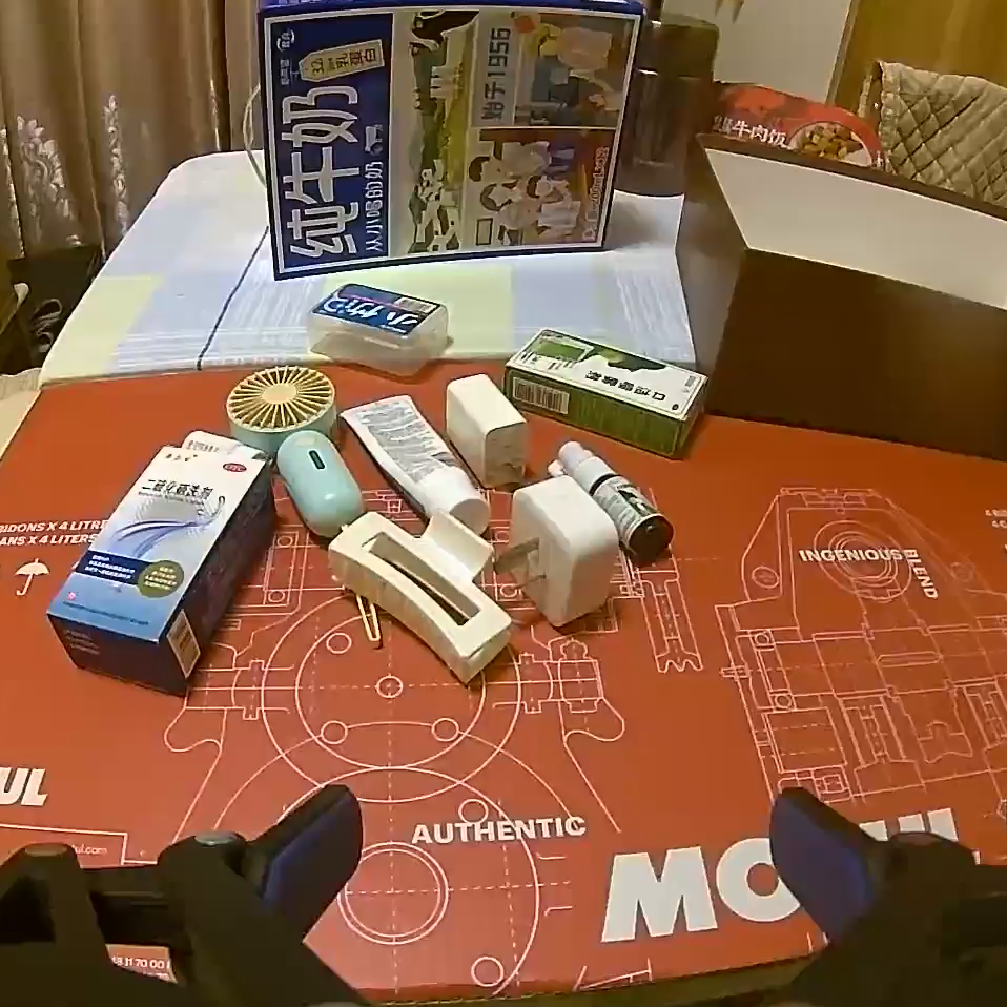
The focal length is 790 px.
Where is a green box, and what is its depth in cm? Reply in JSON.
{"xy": [604, 391], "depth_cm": 44.8}
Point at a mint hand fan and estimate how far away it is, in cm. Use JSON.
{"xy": [281, 408], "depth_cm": 40.4}
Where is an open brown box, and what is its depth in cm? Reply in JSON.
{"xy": [915, 355], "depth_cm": 44.5}
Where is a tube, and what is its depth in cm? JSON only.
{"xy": [410, 450], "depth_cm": 42.0}
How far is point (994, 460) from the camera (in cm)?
50.7
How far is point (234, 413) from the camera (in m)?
0.398
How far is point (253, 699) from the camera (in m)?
0.325
